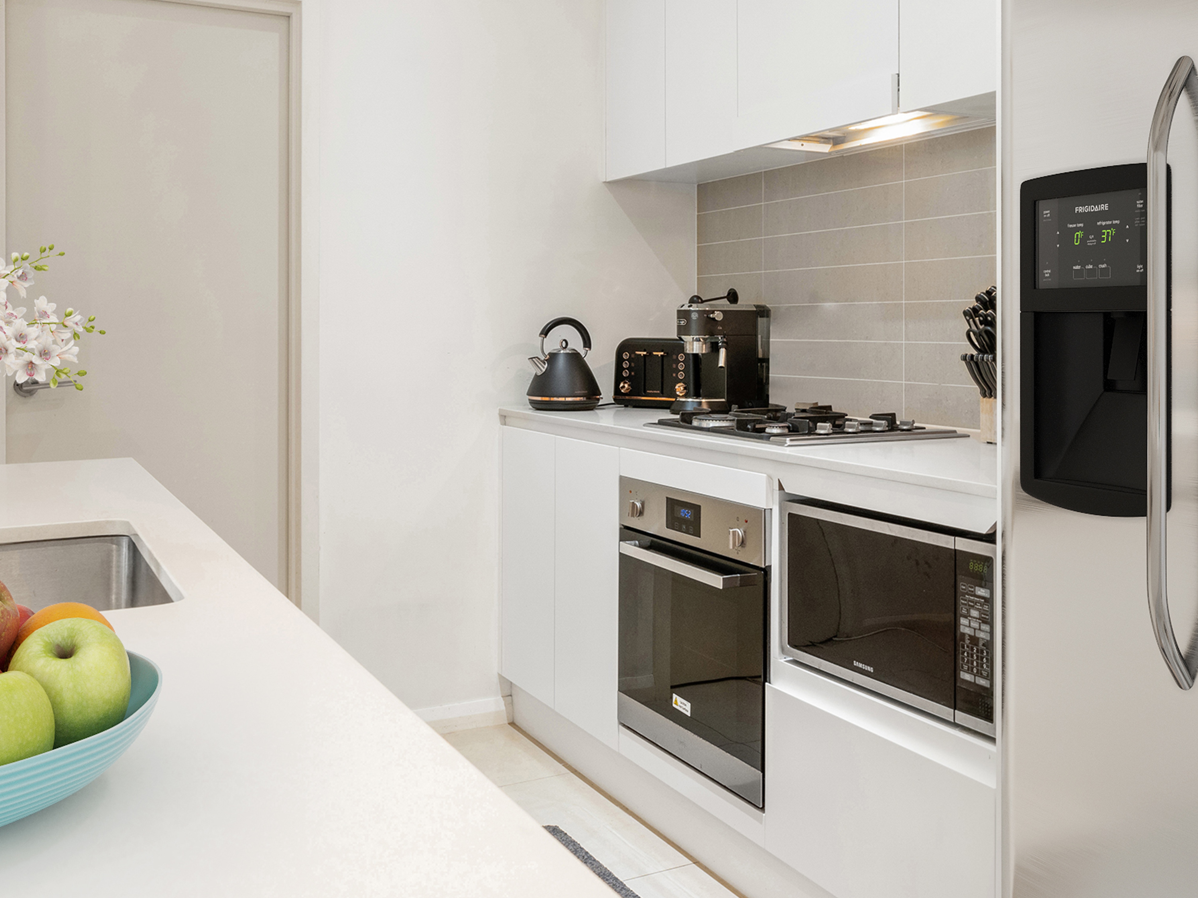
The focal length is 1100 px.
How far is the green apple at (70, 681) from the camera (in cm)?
64.5
